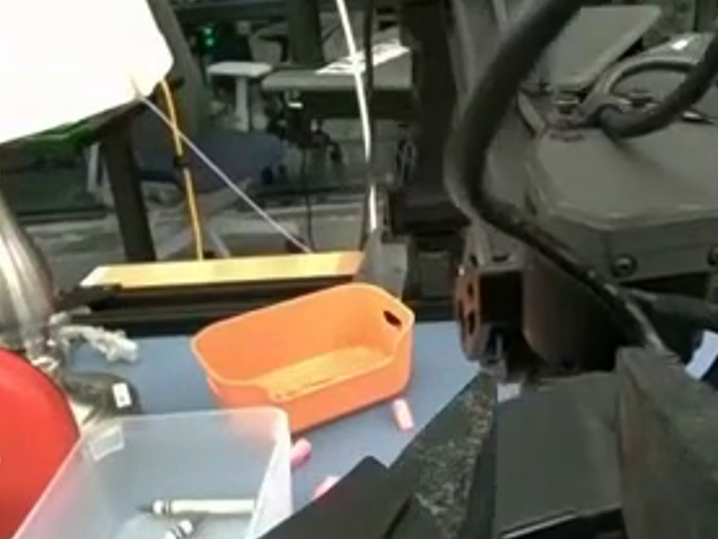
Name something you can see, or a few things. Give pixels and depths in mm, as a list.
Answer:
- orange plastic tray [307, 343]: 700 mm

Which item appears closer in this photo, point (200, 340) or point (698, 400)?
point (698, 400)

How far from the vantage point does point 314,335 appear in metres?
0.700

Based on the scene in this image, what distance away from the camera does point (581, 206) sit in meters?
0.214

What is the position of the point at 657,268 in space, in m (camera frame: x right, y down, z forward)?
(0.080, 0.000, 0.217)

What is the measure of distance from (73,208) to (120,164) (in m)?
1.537

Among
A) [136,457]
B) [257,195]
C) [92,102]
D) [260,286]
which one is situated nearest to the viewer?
[92,102]

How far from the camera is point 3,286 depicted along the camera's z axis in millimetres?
567

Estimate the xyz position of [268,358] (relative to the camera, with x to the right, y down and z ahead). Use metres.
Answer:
(-0.070, 0.071, 0.689)

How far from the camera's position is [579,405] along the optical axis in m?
0.185

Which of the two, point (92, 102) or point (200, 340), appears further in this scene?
point (200, 340)

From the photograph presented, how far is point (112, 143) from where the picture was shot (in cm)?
234.3

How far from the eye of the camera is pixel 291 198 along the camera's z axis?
3.498 meters

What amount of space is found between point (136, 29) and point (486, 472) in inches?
19.06

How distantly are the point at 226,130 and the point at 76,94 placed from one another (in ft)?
9.095

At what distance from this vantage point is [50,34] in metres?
0.462

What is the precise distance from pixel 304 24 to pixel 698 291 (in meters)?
1.054

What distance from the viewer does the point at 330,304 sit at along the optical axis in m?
0.699
